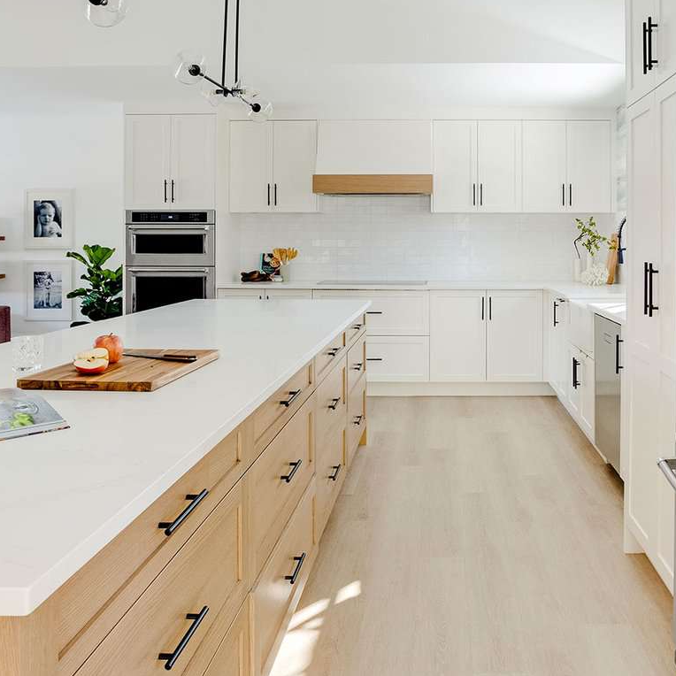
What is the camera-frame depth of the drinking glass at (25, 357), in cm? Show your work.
Edges: (26, 335), (26, 375)
Actual span across the view: about 10.8 cm
Apparent span = 375 - 335 = 40 px
Focal length: about 740 px
Depth = focal length * actual span / apparent span = 740 * 10.8 / 40 = 199.8 cm
